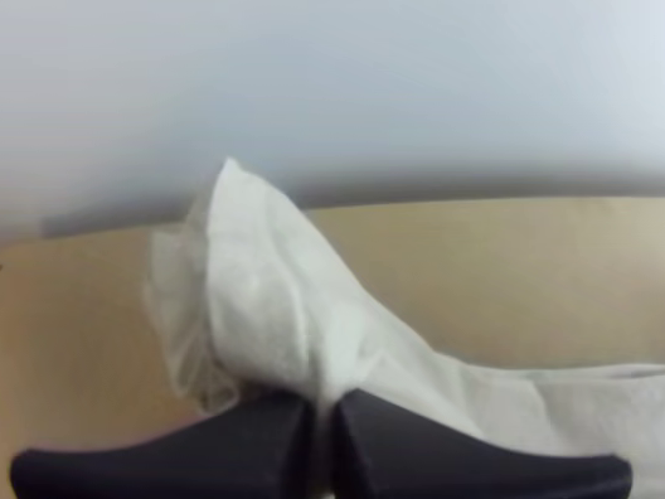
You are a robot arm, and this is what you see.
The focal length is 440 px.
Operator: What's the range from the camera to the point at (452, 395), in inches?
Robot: 9.5 inches
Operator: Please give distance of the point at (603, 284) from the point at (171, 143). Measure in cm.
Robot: 42.1 centimetres
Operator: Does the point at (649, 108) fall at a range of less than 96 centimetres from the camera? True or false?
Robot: true
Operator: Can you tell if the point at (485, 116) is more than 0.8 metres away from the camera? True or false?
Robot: false
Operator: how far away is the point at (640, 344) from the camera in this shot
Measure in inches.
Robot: 10.0 inches
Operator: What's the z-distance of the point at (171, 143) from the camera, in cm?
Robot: 42.2 centimetres
